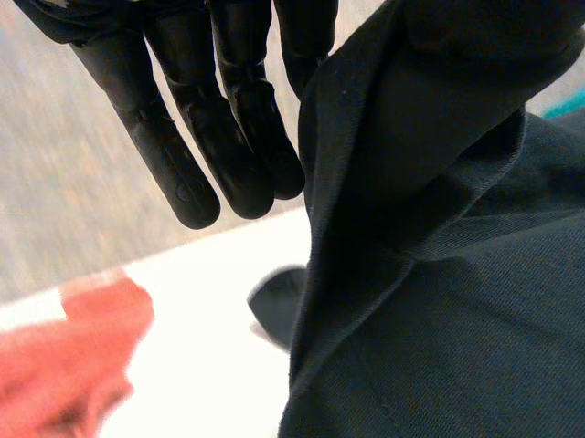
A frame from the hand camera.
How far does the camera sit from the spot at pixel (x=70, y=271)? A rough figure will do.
approximately 67 cm
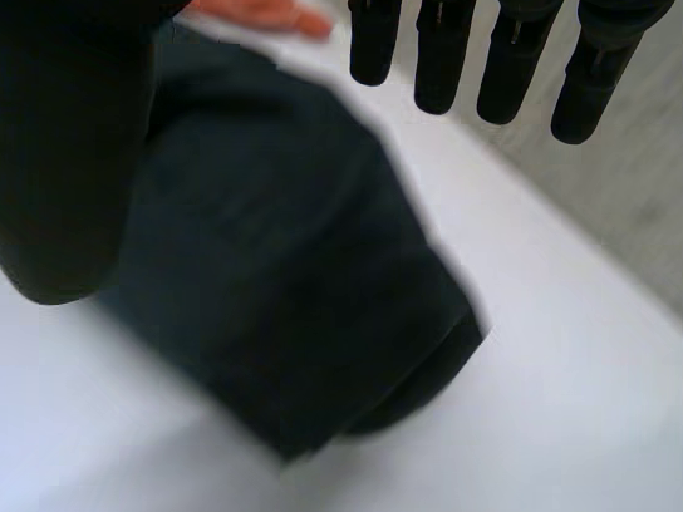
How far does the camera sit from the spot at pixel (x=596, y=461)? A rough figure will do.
approximately 31 cm
